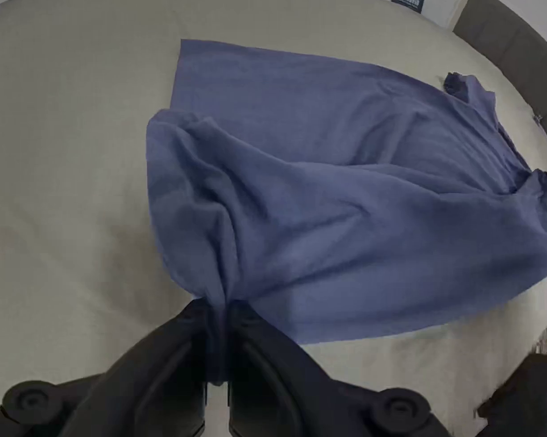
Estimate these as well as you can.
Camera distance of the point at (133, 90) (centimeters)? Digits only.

21.1

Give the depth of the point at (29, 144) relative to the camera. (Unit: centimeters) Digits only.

15.8

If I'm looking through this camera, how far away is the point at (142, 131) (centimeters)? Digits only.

19.3

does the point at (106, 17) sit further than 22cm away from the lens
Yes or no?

Yes.

